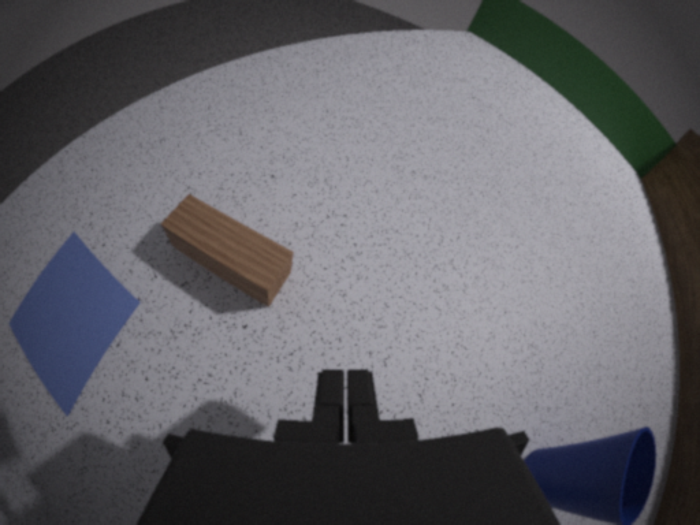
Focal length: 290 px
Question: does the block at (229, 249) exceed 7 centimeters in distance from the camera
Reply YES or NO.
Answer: YES

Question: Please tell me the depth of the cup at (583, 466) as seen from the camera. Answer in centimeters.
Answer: About 10.5 centimeters

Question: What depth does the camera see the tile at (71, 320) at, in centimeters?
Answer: About 13.3 centimeters

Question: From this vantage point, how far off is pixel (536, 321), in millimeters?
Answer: About 230 millimeters

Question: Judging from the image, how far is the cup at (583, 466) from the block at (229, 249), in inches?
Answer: About 10.5 inches

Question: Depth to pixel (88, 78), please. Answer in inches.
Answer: About 47.6 inches

